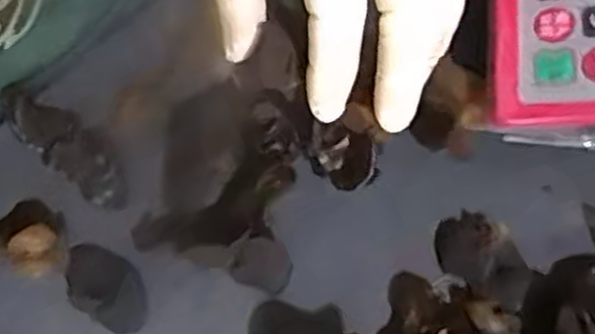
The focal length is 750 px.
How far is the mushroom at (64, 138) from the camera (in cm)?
31.8
